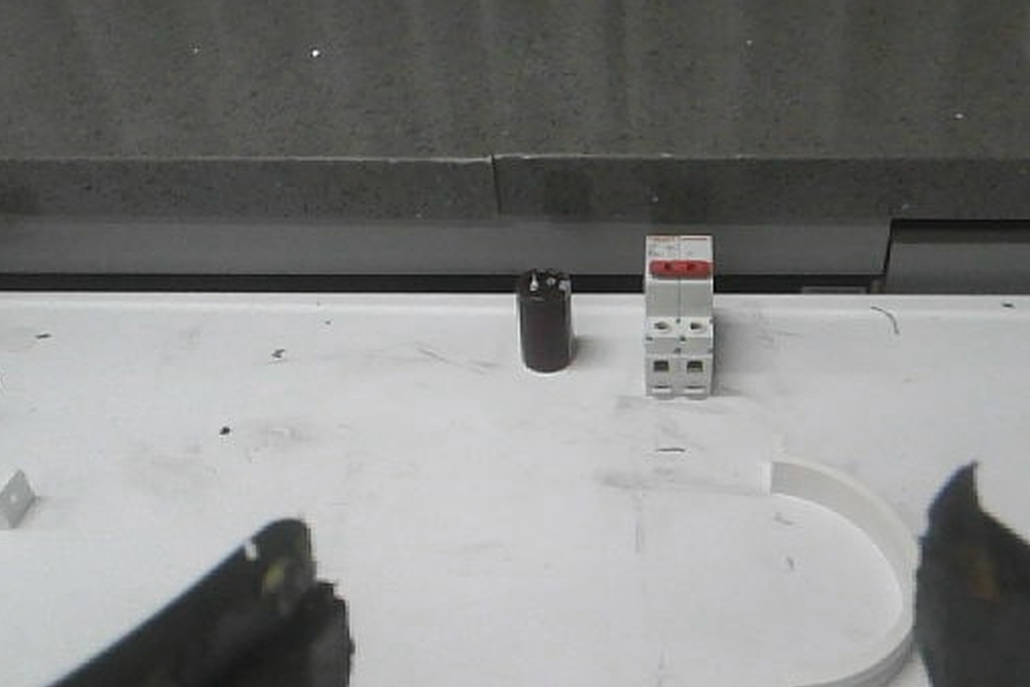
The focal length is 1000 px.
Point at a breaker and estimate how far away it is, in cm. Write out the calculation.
Location: (679, 261)
Edges: (679, 236), (679, 395)
Size in the image = 395 - 236 = 159 px
Actual size: about 8.4 cm
Depth = focal length * actual size / size in the image = 1000 * 8.4 / 159 = 52.8 cm
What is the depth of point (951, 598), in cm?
10.2
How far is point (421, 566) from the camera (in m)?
0.450
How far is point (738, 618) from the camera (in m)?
0.422
